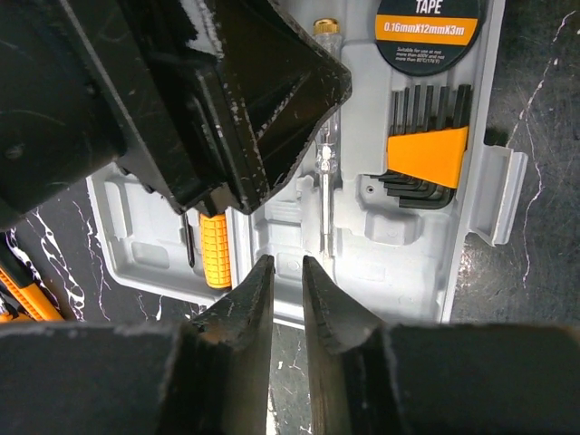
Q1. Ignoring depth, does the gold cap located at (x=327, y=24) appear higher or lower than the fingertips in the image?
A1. higher

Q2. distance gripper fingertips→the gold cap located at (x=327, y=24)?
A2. 0.115 meters

